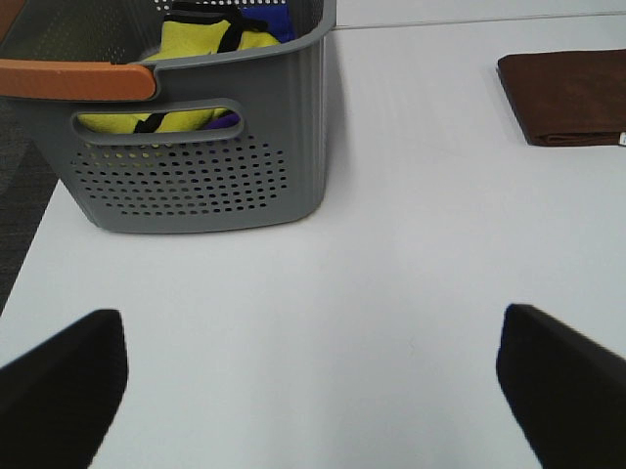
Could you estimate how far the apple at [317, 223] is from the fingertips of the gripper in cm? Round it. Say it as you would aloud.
not in the image

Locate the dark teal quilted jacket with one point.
not in this picture

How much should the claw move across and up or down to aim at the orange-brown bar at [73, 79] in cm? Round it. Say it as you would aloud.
left: fourteen centimetres; up: four centimetres

